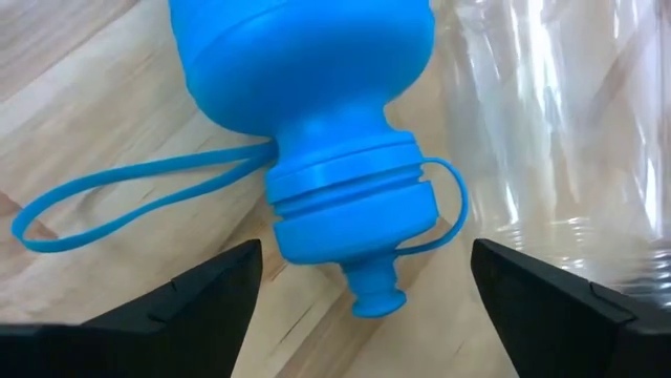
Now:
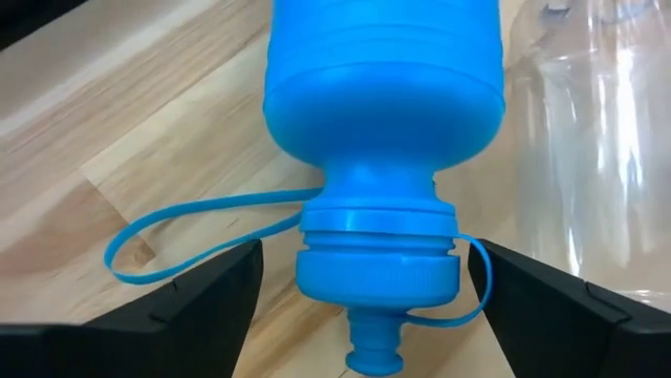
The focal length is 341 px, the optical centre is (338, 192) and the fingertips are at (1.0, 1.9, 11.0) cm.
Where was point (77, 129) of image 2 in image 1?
out of view
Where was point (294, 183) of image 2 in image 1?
[220, 141]
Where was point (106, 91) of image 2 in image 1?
out of view
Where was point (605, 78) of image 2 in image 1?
[519, 21]
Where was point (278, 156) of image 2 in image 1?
[197, 116]
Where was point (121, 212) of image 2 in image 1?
[8, 194]
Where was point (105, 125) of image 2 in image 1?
out of view
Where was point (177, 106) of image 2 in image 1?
[71, 65]
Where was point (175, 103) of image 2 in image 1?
[68, 61]
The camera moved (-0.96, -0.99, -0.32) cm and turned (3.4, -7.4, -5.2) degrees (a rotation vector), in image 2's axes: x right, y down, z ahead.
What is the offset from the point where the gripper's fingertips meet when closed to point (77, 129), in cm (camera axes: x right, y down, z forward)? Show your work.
Same point in image 1: out of view, so can't triangulate
Estimated depth ≈ 12.3 cm
Right of the camera ≈ -9.6 cm
Down from the camera ≈ -2.3 cm
Offset = (right, down, depth) − fingertips = (-9.6, -2.3, 12.3) − (1.0, 1.9, 11.0) = (-10.6, -4.2, 1.3) cm
Is that point where the fingertips would close? no
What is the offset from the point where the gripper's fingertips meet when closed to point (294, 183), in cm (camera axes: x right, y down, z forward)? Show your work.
Same point in image 1: (220, 141)
Lens distortion: small
Corrected for the turn = (220, 141) rotated by (-3.4, 7.4, 5.2) degrees = (272, 155)
Parallax in y = 155 − 183 = -28 px
Pixels from centre = 155 − 192 = -37 px
Depth = (focal length × move down − pixels from centre × move ahead) ÷ parallax = (341 × (-0.99) − (-37) × (-0.32)) ÷ (-28) = (-337.59 − 11.84) ÷ (-28) = -349.43 ÷ (-28) = 12.5 cm
Right of the camera = (x − centre x) × depth ÷ focal length = (294 − 338) × 12.5 ÷ 341 = -1.6 cm
Down from the camera = (y − centre y) × depth ÷ focal length = (183 − 192) × 12.5 ÷ 341 = -0.3 cm
Offset = (right, down, depth) − fingertips = (-1.6, -0.3, 12.5) − (1.0, 1.9, 11.0) = (-2.6, -2.2, 1.5) cm
Is that point where the fingertips would close? no
